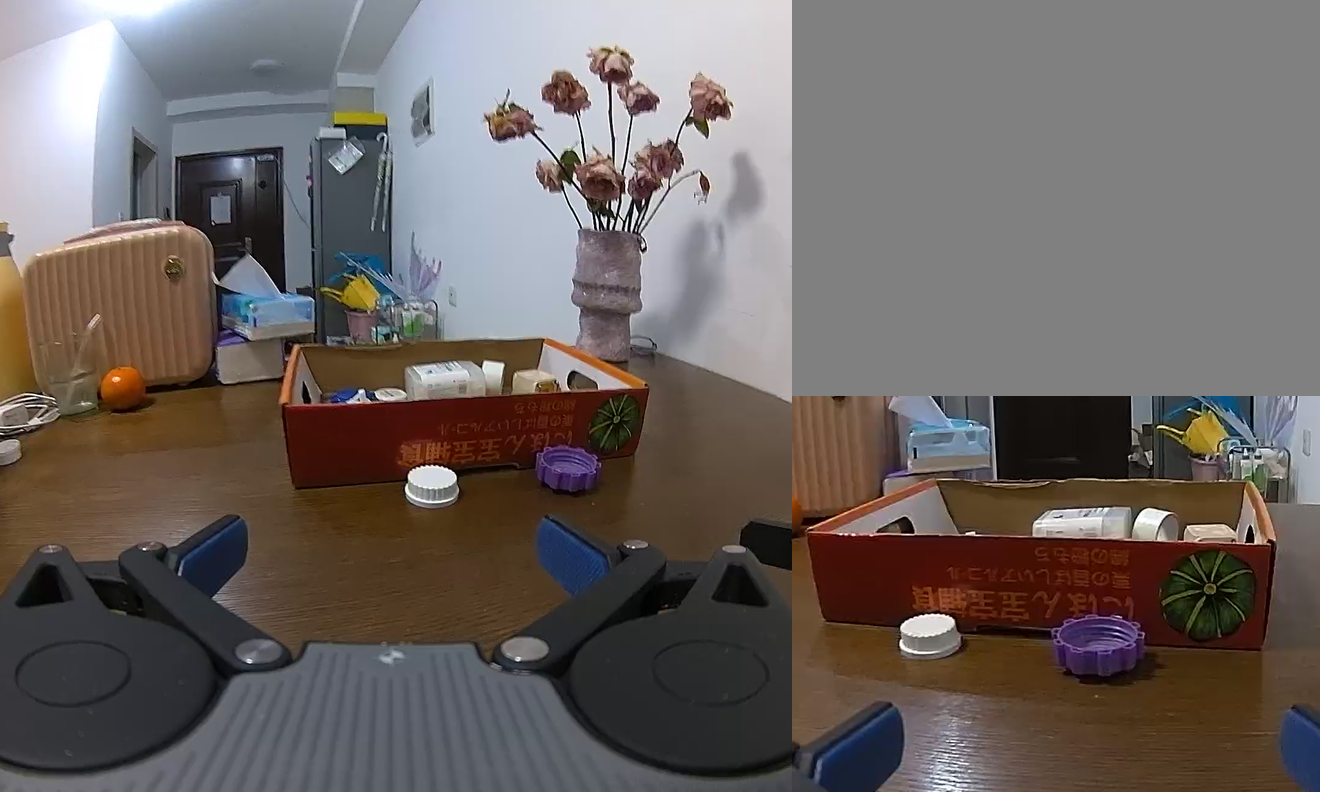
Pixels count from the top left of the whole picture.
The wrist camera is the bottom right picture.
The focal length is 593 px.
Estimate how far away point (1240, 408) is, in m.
2.795
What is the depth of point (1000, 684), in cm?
32.7
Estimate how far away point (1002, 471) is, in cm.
505.4
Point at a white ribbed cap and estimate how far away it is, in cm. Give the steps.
Position in the image: (930, 636)
Endpoints: (900, 636), (961, 636)
Apparent size = 961 - 900 = 61 px
Actual size ≈ 3.9 cm
Depth = focal length · actual size / apparent size = 593 · 3.9 / 61 = 37.9 cm
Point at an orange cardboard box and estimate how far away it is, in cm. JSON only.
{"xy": [1013, 593], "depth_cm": 37.7}
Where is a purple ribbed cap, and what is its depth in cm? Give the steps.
Position in the image: (1098, 646)
Endpoints: (1052, 647), (1144, 647)
Apparent size = 1144 - 1052 = 92 px
Actual size ≈ 5.2 cm
Depth = focal length · actual size / apparent size = 593 · 5.2 / 92 = 33.5 cm
